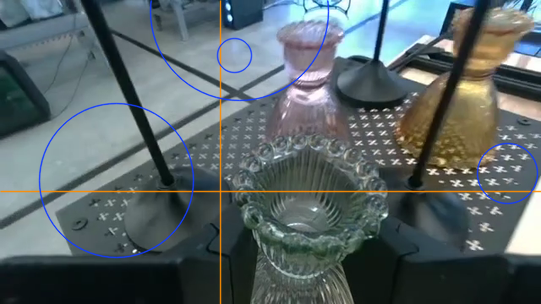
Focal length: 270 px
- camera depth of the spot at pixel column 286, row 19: 3472 millimetres.
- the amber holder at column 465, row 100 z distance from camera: 185 millimetres.
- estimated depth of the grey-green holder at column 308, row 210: 97 millimetres.
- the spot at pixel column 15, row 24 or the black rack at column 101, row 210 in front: The black rack at column 101, row 210.
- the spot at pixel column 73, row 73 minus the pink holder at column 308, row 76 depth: 2561 millimetres.
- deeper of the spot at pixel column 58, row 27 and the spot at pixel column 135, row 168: The spot at pixel column 58, row 27.
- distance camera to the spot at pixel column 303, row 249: 68 millimetres.
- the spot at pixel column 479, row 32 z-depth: 97 millimetres.
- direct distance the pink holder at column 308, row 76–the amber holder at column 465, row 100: 110 millimetres.
